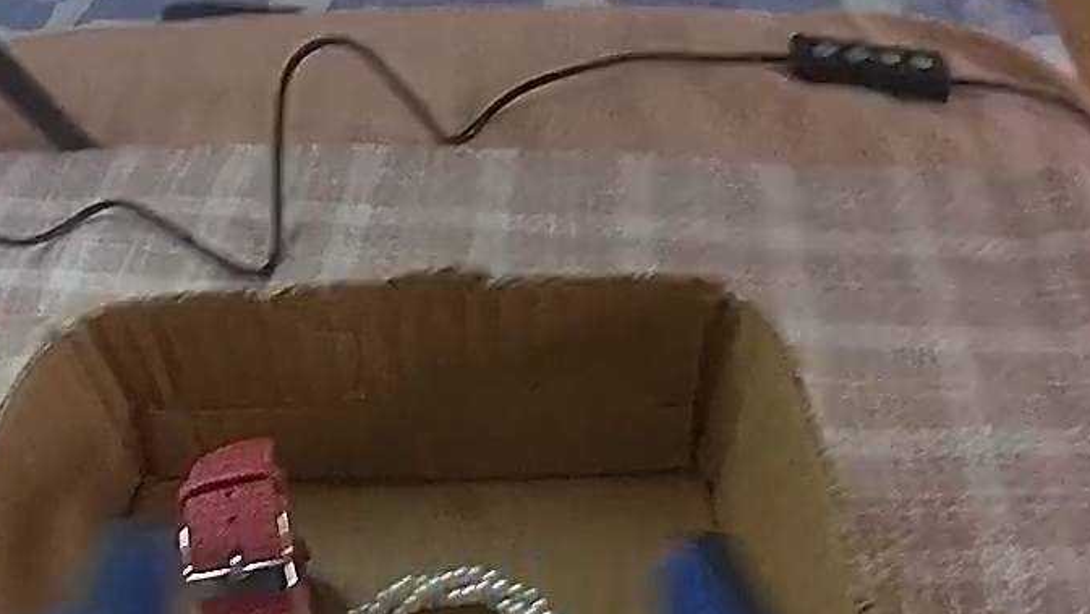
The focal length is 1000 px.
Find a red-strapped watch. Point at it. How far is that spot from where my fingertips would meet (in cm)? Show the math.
Where the fingertips would meet: at (414, 550), depth ≈ 12.9 cm
Red-strapped watch: at (240, 556), depth ≈ 18.0 cm
Ahead = object depth - fingertip depth = 18.0 - 12.9 = 5.1 cm
Right of the fingertips ≈ -3.2 cm
Down from the fingertips ≈ 1.6 cm
Total distance = √(ahead² + right² + down²) = √(5.1² + (-3.2)² + 1.6²) = 6.2 cm
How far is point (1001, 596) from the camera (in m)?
0.208
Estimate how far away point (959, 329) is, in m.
0.274
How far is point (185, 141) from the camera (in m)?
0.394
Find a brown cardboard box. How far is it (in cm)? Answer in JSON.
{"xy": [546, 433], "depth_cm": 24.6}
